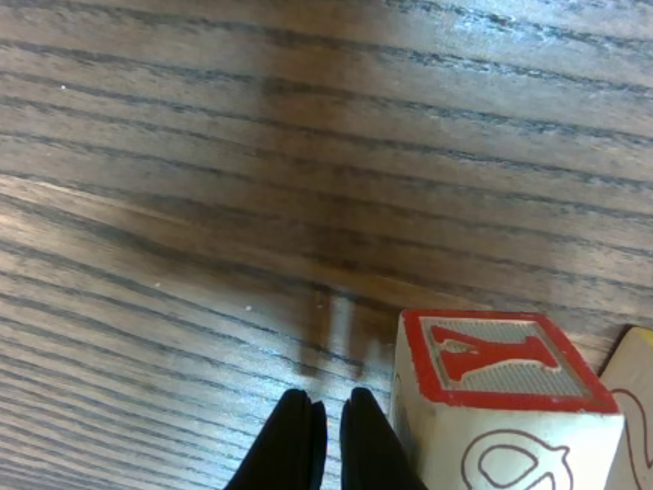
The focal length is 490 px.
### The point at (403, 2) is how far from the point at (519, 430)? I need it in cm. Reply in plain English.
The point at (519, 430) and the point at (403, 2) sit about 6.8 cm from each other.

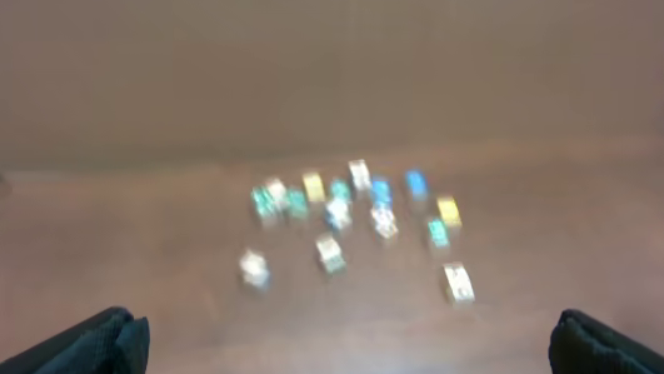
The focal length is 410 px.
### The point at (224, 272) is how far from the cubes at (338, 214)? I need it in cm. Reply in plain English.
The cubes at (338, 214) and the point at (224, 272) sit about 20.2 cm from each other.

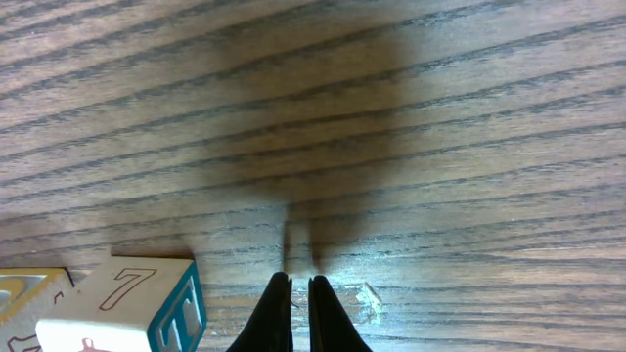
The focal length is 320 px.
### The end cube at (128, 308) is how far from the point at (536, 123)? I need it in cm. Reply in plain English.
The point at (536, 123) and the end cube at (128, 308) sit about 11.8 cm from each other.

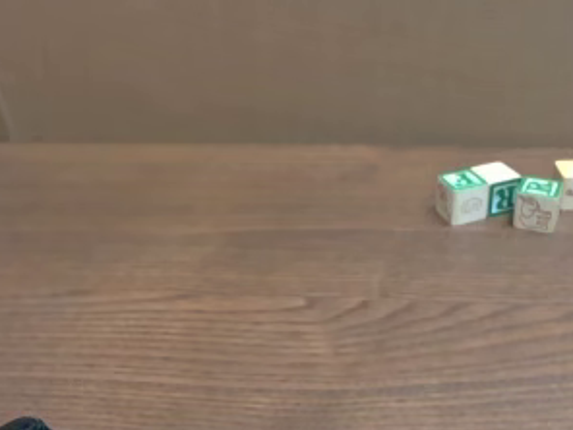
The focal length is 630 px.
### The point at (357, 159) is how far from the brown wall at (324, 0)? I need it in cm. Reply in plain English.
The brown wall at (324, 0) and the point at (357, 159) sit about 14.6 cm from each other.

